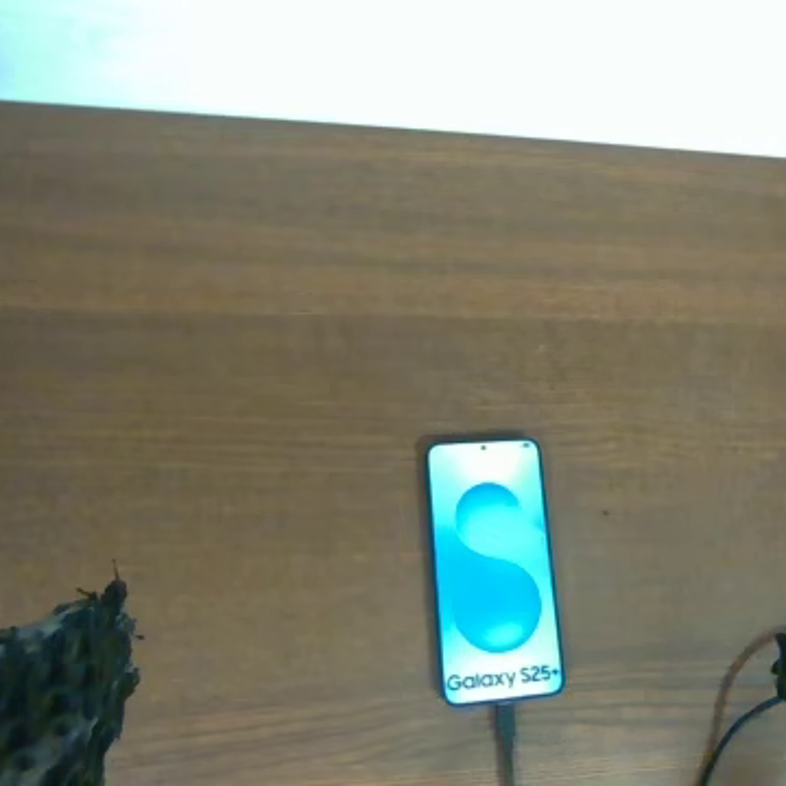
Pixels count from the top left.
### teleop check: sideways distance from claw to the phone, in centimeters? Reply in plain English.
Estimate: 1.4 cm to the right.

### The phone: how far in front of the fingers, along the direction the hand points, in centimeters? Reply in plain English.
29.1 cm from the fingertips.

